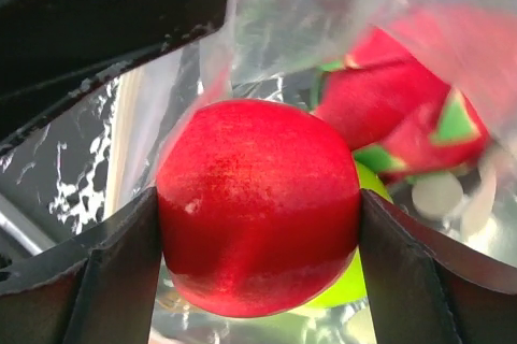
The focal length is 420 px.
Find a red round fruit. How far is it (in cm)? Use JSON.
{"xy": [258, 188], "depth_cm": 12.0}
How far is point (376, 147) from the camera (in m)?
0.215
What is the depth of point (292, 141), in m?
0.127
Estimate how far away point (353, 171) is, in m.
0.135
